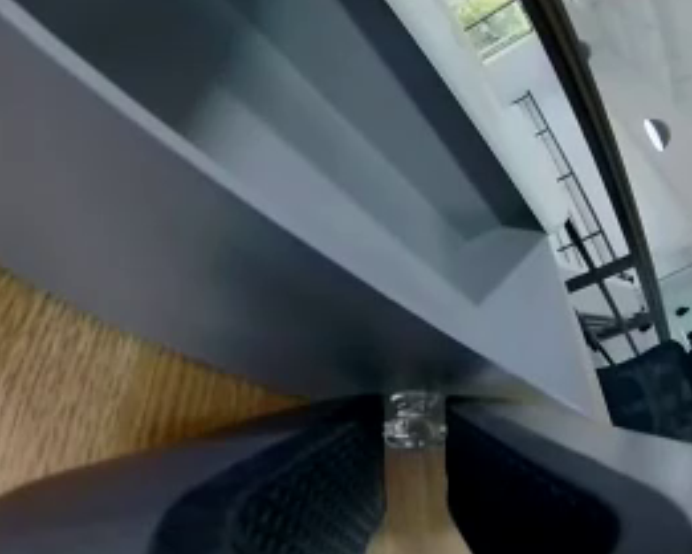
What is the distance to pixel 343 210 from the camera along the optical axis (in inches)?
7.33

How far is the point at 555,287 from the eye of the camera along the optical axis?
218mm

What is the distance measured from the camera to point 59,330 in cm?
8.2

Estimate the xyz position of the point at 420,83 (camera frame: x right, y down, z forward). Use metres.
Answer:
(0.031, -0.085, 0.159)

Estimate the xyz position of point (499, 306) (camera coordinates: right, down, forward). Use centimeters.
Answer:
(9.1, 1.9, 23.0)

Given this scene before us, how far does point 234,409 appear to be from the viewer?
4.55 inches

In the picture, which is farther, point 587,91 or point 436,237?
point 587,91

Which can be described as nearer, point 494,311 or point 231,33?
point 231,33

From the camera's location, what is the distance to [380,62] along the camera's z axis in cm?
15.2

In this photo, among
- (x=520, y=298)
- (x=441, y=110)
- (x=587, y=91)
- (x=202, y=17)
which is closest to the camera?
(x=202, y=17)

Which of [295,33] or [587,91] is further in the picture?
[587,91]

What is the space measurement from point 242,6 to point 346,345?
0.431 ft

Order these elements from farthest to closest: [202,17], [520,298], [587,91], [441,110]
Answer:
[587,91] > [520,298] > [441,110] > [202,17]

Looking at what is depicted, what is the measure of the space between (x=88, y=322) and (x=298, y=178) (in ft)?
0.33

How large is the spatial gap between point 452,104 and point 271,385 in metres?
0.14

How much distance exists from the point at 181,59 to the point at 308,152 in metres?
0.07

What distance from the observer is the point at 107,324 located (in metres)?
0.09

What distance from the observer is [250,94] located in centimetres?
14.9

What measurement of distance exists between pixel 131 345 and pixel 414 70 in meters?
0.14

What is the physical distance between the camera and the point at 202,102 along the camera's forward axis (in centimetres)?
13.2

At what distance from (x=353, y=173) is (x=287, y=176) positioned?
0.04 metres

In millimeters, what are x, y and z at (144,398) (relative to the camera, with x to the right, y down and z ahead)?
(-48, 30, 93)

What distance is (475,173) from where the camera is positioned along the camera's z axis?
8.02 inches
